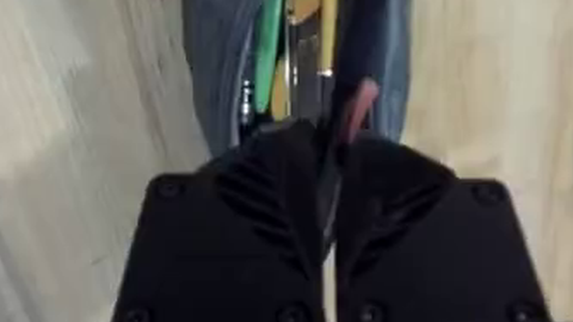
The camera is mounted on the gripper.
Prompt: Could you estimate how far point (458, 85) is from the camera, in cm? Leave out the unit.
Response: 39

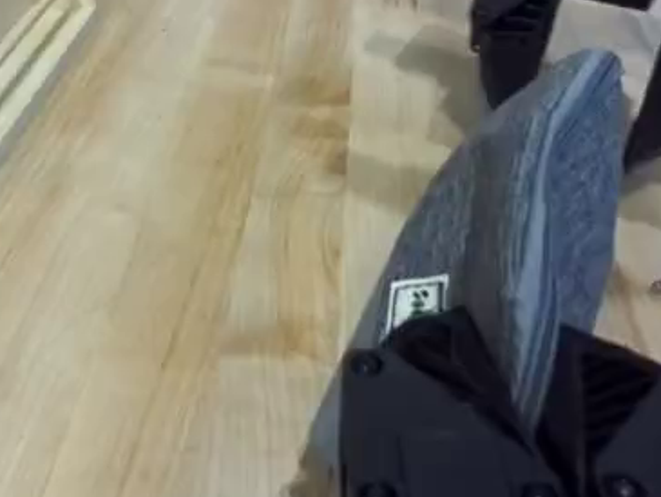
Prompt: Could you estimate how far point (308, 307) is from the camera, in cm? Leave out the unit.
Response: 28

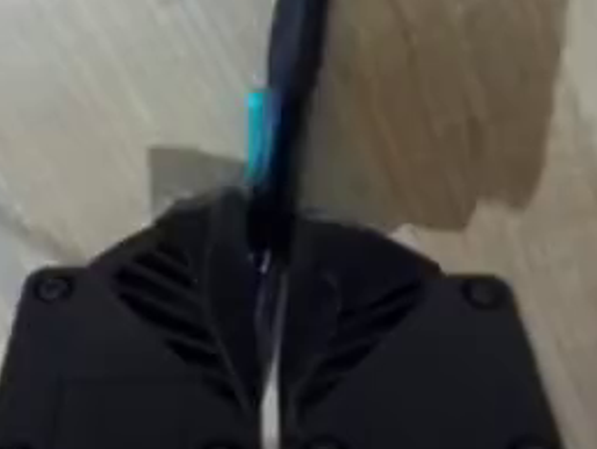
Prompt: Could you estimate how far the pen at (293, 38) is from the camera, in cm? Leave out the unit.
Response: 18

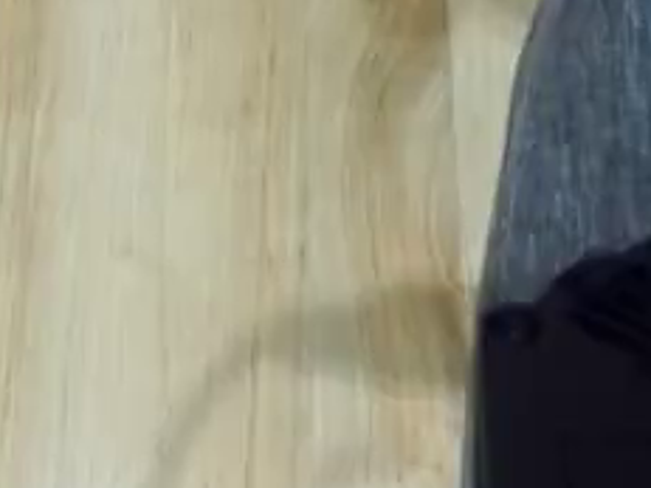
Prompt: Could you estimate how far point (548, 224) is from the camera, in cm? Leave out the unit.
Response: 22

